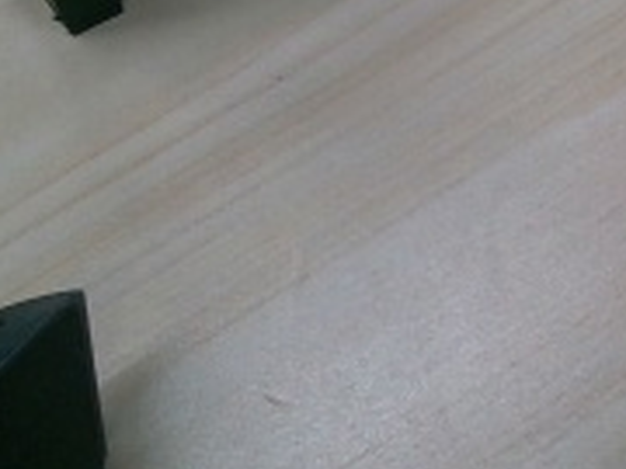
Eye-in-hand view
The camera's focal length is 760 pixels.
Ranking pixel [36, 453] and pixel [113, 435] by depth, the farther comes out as pixel [113, 435].
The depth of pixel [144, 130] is 15.4 centimetres.
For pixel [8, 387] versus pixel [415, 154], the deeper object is pixel [415, 154].
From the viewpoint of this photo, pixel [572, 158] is 14.4 centimetres away.
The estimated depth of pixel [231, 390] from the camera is 12.6 centimetres.
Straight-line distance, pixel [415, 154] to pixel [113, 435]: 7.4 centimetres.
